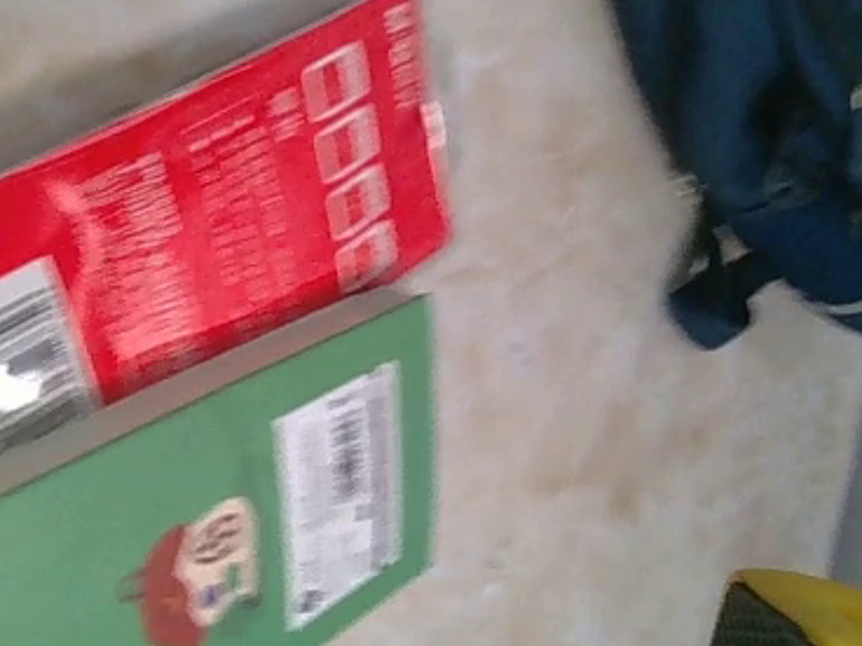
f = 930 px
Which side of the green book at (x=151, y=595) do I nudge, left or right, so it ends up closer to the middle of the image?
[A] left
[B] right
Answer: A
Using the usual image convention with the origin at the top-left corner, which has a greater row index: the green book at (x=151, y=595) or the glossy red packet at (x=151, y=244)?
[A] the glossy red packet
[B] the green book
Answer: B
